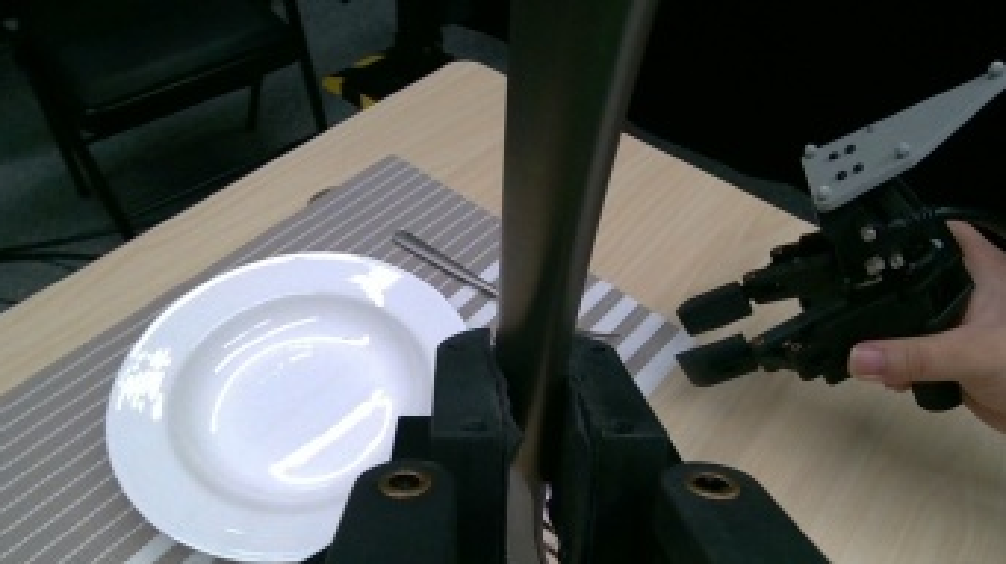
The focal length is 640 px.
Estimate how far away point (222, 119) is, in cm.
160.3
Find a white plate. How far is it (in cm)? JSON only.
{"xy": [275, 373], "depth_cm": 40.5}
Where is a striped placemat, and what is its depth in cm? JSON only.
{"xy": [1, 544], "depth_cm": 34.2}
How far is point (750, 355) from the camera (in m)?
0.344
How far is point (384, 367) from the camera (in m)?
0.410
